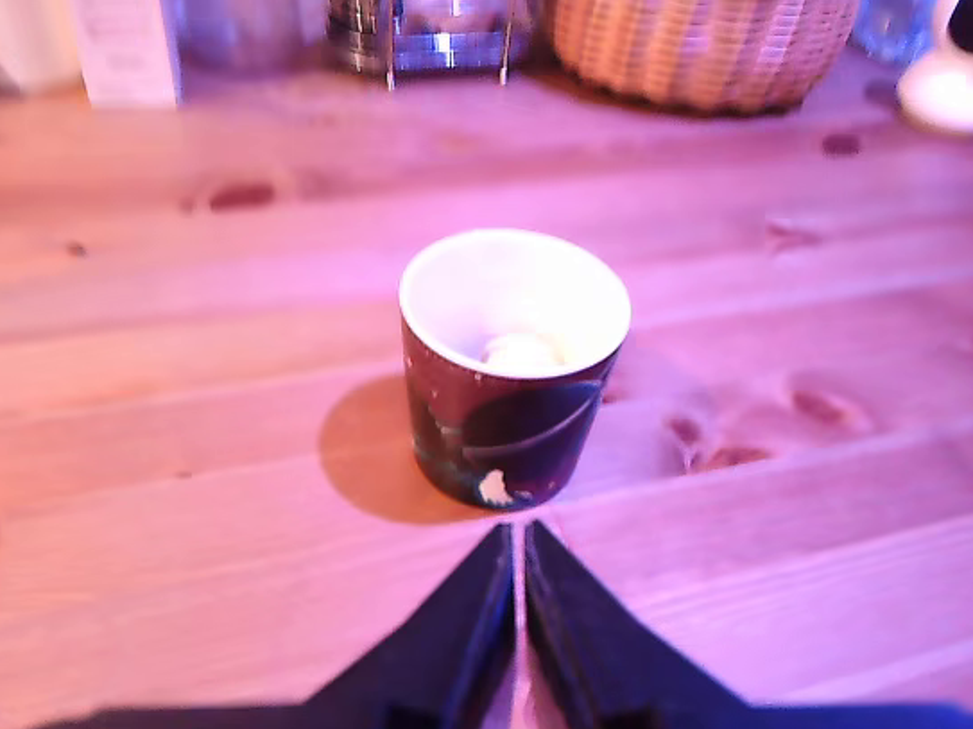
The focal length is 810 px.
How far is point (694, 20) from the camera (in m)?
0.518
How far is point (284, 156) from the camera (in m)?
0.498
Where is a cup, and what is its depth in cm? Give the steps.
Location: (516, 317)
Edges: (515, 230), (515, 507)
Size in the image = 507 - 230 = 277 px
Physical size ~ 10.7 cm
Depth = focal length * physical size / size in the image = 810 * 10.7 / 277 = 31.3 cm
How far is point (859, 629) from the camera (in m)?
0.290
